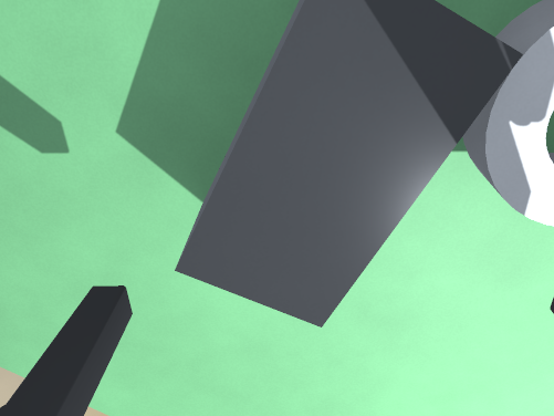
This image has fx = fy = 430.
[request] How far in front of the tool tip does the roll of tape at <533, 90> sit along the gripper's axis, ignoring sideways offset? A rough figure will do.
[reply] 2 centimetres
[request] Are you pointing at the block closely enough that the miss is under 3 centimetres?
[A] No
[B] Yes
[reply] [A]
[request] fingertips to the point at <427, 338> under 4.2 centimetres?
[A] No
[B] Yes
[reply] [A]
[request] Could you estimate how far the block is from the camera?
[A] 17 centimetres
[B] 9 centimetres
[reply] [B]
